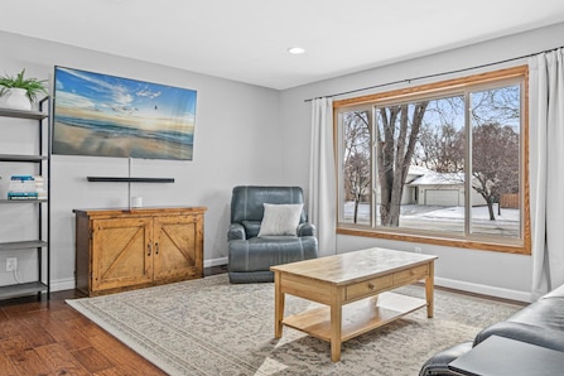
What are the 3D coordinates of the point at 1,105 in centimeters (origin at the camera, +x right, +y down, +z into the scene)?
(-252, -75, 409)

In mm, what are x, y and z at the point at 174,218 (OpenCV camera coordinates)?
(-1131, 329, 4659)

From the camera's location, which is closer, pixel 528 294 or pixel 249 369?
pixel 249 369

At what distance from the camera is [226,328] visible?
314 cm

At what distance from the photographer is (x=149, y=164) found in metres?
5.02

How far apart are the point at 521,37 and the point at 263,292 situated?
340 cm

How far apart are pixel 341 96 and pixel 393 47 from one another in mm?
1272

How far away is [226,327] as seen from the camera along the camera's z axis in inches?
125

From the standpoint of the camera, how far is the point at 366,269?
2.86m

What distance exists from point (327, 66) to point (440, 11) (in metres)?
1.82

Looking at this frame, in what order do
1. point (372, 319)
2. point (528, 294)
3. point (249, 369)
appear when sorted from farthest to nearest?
point (528, 294), point (372, 319), point (249, 369)

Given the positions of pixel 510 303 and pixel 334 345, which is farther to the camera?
pixel 510 303

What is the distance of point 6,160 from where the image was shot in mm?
4123

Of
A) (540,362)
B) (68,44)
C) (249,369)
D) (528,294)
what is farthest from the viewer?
(68,44)

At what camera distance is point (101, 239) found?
4203 millimetres

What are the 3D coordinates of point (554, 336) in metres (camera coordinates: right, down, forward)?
(0.83, 0.45, 1.23)

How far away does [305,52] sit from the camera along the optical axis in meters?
4.43

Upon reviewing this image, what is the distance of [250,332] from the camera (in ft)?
9.99

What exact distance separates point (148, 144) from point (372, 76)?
8.98ft

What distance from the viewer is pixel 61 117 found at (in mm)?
4419

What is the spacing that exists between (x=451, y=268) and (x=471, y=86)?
188 cm

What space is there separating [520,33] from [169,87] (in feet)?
12.4

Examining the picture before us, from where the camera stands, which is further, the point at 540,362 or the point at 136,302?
the point at 136,302
